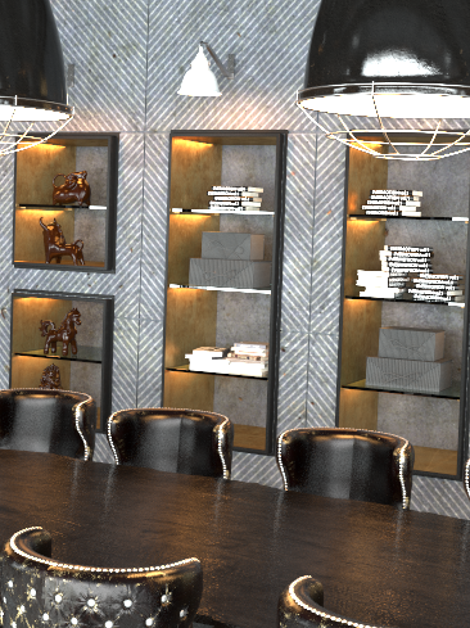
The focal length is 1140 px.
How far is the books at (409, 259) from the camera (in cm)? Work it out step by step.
Opposite edges: (381, 258), (430, 258)
Real size ≈ 27.0 cm
Apparent size = 430 − 381 = 49 px
Distance from the camera = focal length × real size ÷ apparent size = 1140 × 27.0 ÷ 49 = 628.2 cm
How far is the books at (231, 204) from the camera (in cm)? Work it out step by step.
Opposite edges: (208, 204), (260, 205)
Real size ≈ 30.5 cm
Apparent size = √((260 − 208)² + (205 − 204)²) = 52 px
Distance from the camera = focal length × real size ÷ apparent size = 1140 × 30.5 ÷ 52 = 668.7 cm
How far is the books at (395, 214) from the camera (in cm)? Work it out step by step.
Opposite edges: (364, 211), (421, 214)
Real size ≈ 31.3 cm
Apparent size = √((421 − 364)² + (214 − 211)²) = 57 px
Distance from the camera = focal length × real size ÷ apparent size = 1140 × 31.3 ÷ 57 = 626.0 cm
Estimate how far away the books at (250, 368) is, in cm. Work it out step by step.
Opposite edges: (228, 367), (267, 370)
Real size ≈ 23.0 cm
Apparent size = √((267 − 228)² + (370 − 367)²) = 39 px
Distance from the camera = focal length × real size ÷ apparent size = 1140 × 23.0 ÷ 39 = 672.3 cm
